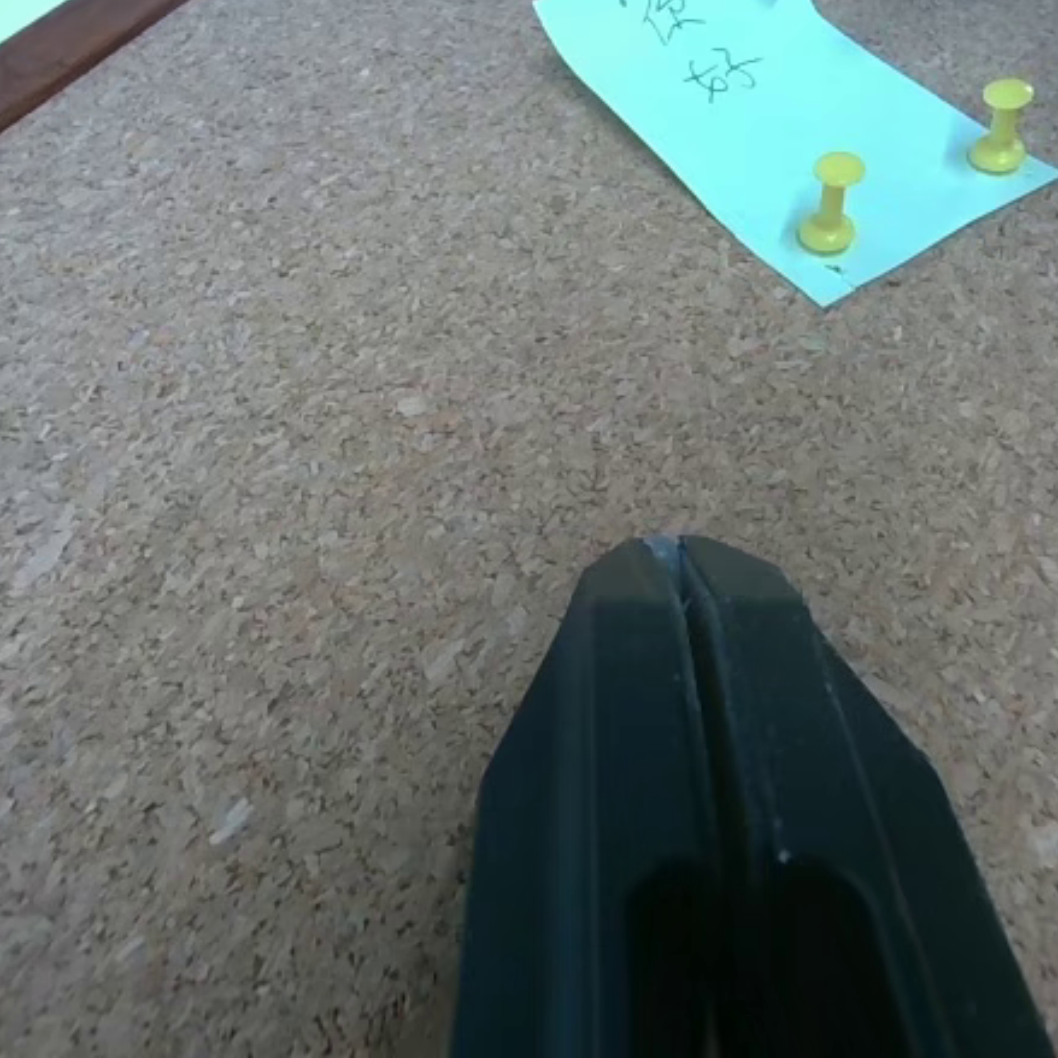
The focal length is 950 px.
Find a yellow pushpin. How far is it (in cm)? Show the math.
Location: (827, 227)
Edge pixels: (820, 254), (847, 154)
Size in pixels = sqrt((847 - 820)^2 + (254 - 154)^2) = 104 px
True size: about 1.4 cm
Depth = focal length * true size / size in pixels = 950 * 1.4 / 104 = 12.8 cm
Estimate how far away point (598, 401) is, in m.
0.12
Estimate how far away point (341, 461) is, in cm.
11.5
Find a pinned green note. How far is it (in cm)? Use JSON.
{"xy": [716, 59], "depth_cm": 16.4}
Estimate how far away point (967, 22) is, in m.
0.17
